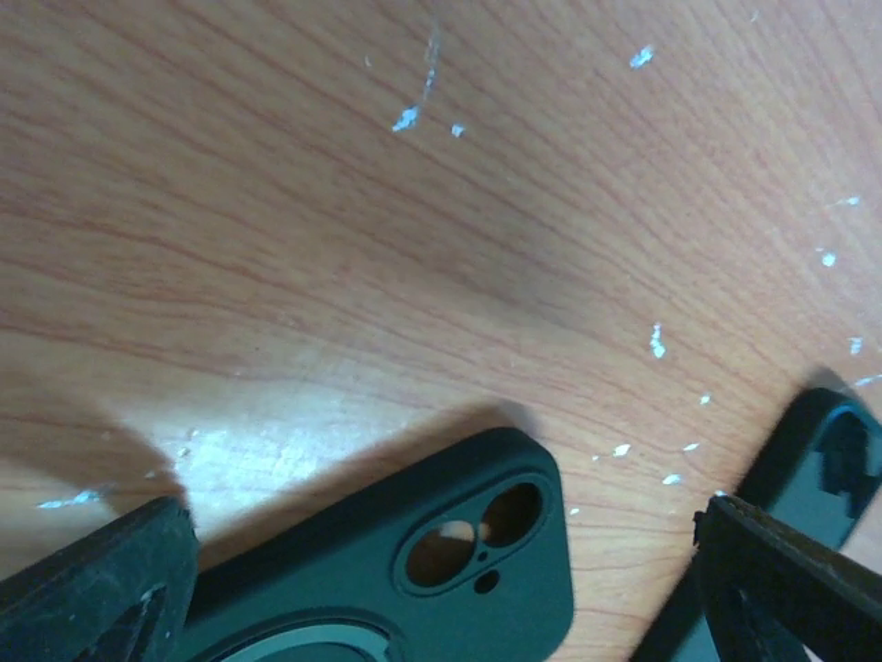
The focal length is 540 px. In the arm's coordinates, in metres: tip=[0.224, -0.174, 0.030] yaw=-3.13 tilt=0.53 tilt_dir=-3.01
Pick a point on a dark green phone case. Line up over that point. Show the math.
Dark green phone case: at (414, 566)
Spot straight below the gripper: (406, 483)
Error right in the picture: about 0.000 m
Error up in the picture: about -0.019 m
Picture right, in the arm's axes = (cos(yaw), sin(yaw)) = (cos(-3.13), sin(-3.13)) = (-1.000, -0.012)
Picture up, in the arm's axes = (-sin(yaw), cos(yaw)) = (0.012, -1.000)
Move = error right * picture right + error up * picture up = 0.000 * (-1.000, -0.012) + (-0.019) * (0.012, -1.000) = (0.000, 0.019) m
New position = tip + move = (0.224, -0.174) + (0.000, 0.019) = (0.224, -0.155) m
Distance to move = sqrt(0.000^2 + 0.019^2) = 0.019 m
Lined up before moving (within 0.02 m)? 0.019 < 0.02, so yes
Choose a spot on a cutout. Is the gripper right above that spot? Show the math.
Cutout: at (827, 462)
Spot straight below the gripper: (406, 483)
Error right in the picture: about 0.157 m
Error up in the picture: about -0.044 m, after correcting for the viewing angle (in raw pixels, the point is above the landing spot)
Picture right, in the arm's axes = (cos(yaw), sin(yaw)) = (cos(-3.13), sin(-3.13)) = (-1.000, -0.012)
Picture up, in the arm's axes = (-sin(yaw), cos(yaw)) = (0.012, -1.000)
Move = error right * picture right + error up * picture up = 0.157 * (-1.000, -0.012) + (-0.044) * (0.012, -1.000) = (-0.158, 0.042) m
New position = tip + move = (0.224, -0.174) + (-0.158, 0.042) = (0.066, -0.132) m
Distance to move = sqrt((-0.158)^2 + 0.042^2) = 0.163 m
Lined up (within 0.02 m)? 0.163 >= 0.02, so no
